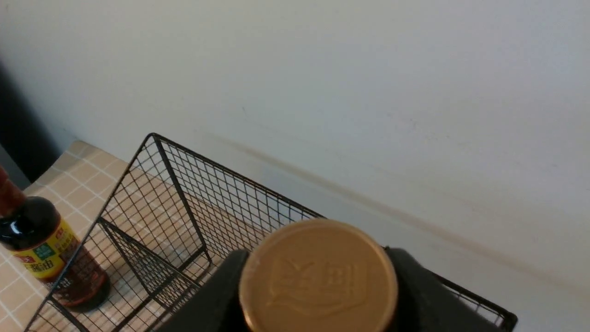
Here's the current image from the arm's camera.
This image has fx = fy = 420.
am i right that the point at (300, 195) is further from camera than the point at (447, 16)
yes
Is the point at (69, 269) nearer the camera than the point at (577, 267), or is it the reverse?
The nearer one is the point at (577, 267).
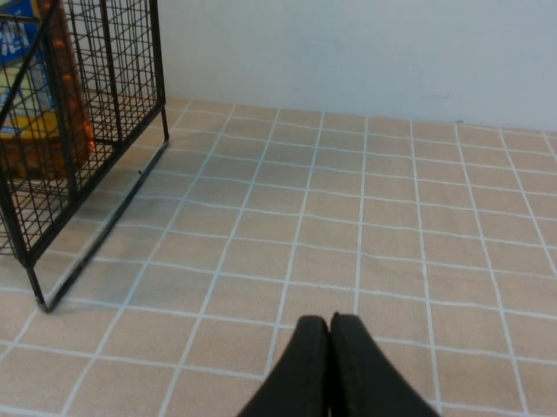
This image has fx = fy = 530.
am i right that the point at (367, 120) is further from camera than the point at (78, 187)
yes
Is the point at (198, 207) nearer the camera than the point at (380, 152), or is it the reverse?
The nearer one is the point at (198, 207).
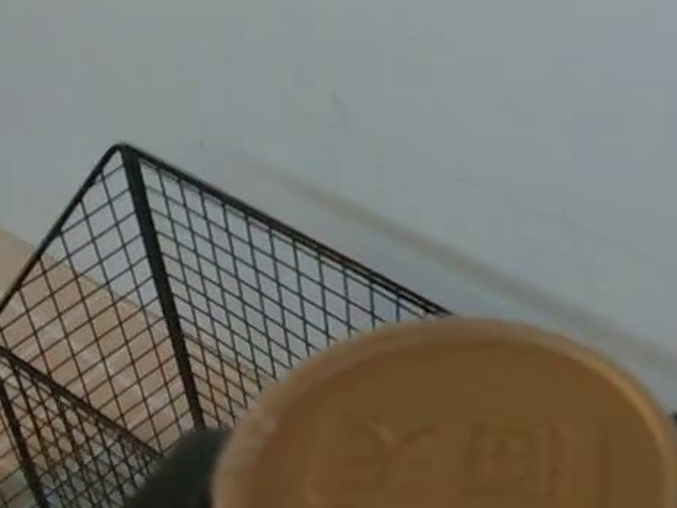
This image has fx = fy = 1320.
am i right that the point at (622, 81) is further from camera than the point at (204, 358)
no
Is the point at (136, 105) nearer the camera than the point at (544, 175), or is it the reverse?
The nearer one is the point at (544, 175).
